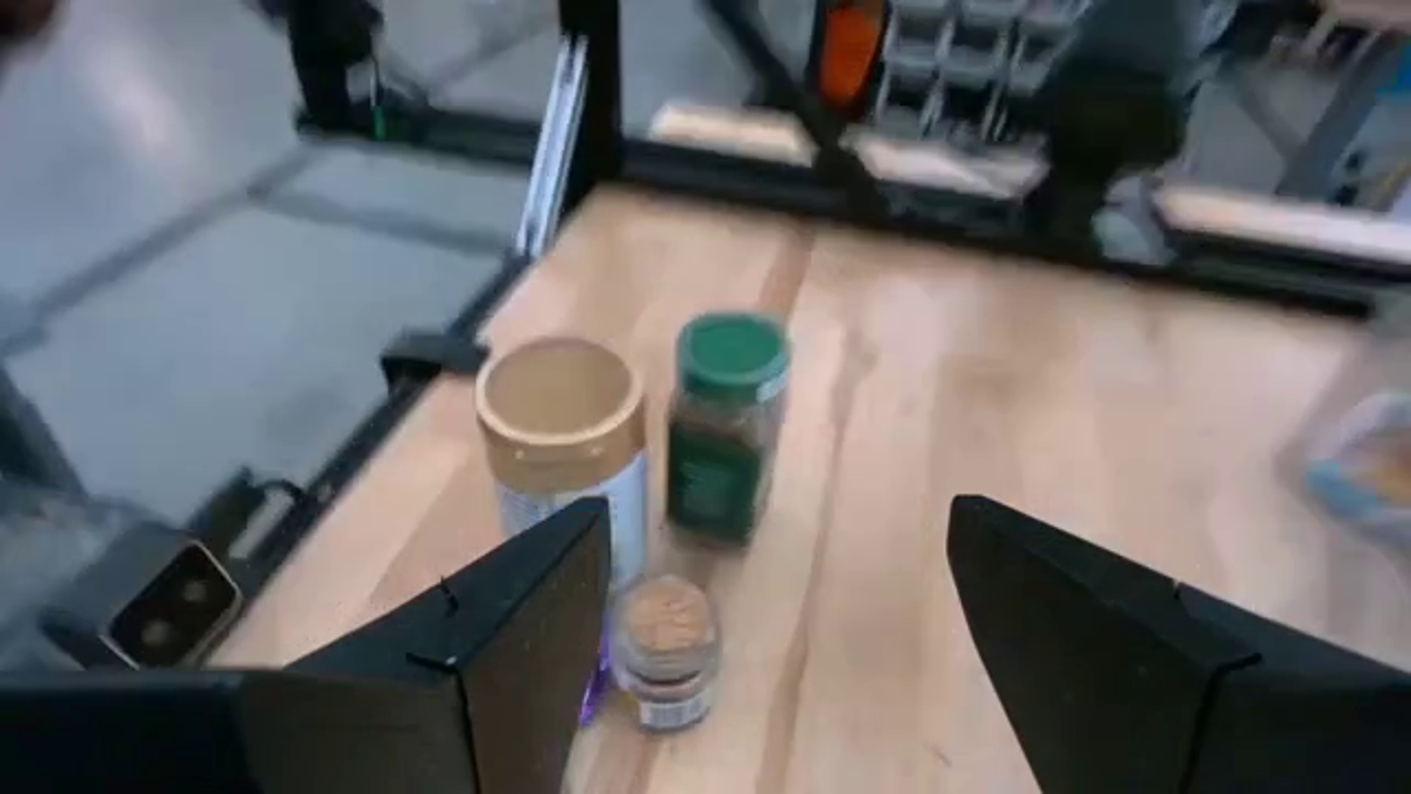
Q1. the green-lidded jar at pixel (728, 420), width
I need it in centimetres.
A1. Approximately 4.3 cm.

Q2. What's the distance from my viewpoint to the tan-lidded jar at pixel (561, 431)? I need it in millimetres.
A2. Approximately 254 mm.

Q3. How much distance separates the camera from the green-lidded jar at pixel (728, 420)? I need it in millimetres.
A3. Approximately 276 mm.

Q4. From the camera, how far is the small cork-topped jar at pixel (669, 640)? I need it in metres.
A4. Approximately 0.245 m.

